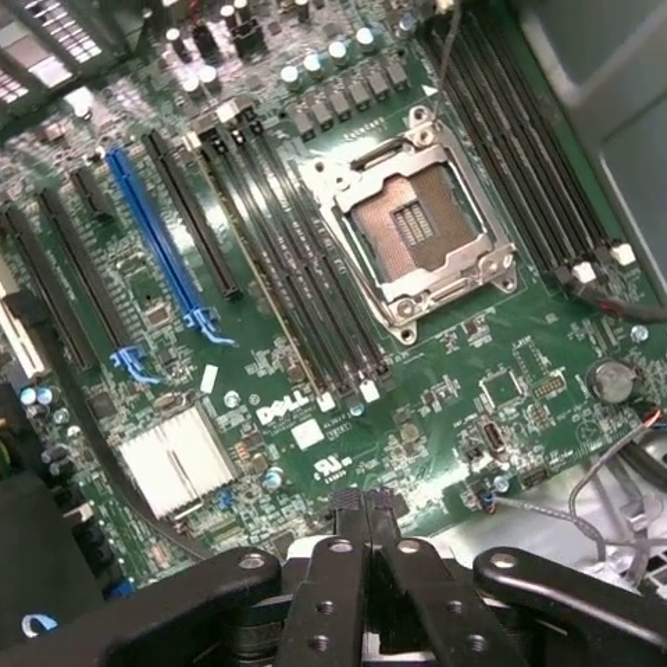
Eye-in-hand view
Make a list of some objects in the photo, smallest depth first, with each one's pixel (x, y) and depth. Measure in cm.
1. silver heatsink: [175, 463], 27.0 cm
2. black cable: [637, 571], 27.1 cm

